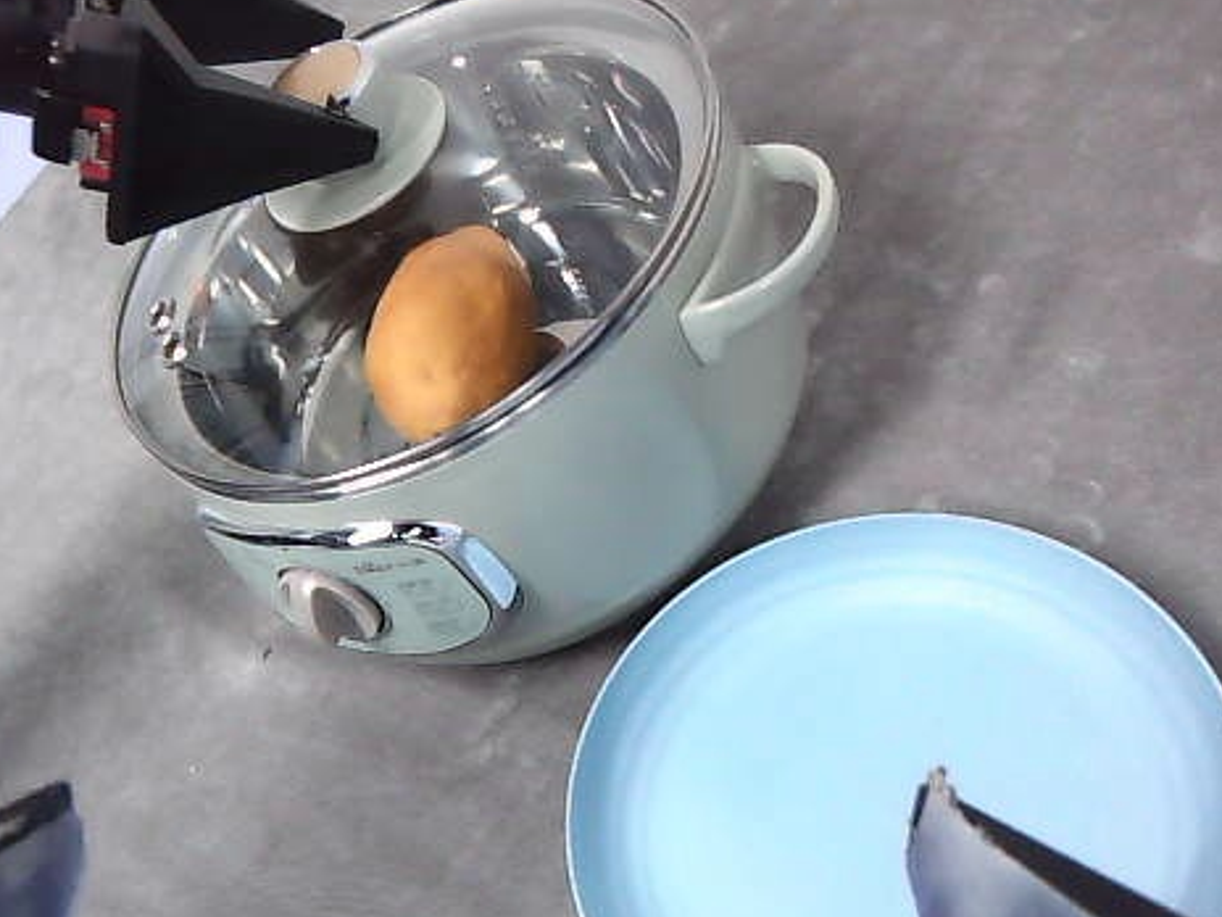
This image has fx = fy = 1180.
### Please say whether the steamer @ <506, 541> is narrow enough for gripper fingers that open to 13 centimetres. Yes or no?
No.

### The potato @ <451, 330> won't move. To reach it, does the steamer @ <506, 541> go up or down in the image?
Up.

